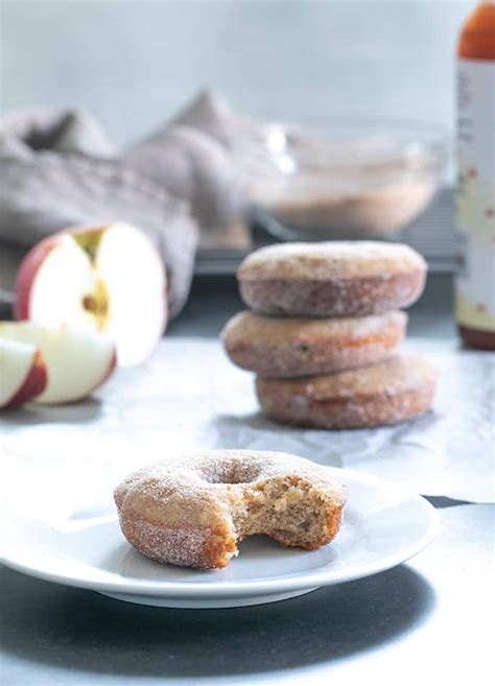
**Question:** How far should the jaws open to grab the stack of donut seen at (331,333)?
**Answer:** 0.093 m

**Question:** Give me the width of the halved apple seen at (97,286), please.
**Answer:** 0.074 m

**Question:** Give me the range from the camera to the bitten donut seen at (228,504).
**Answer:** 0.730 m

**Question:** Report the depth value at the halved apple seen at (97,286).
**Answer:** 1.064 m

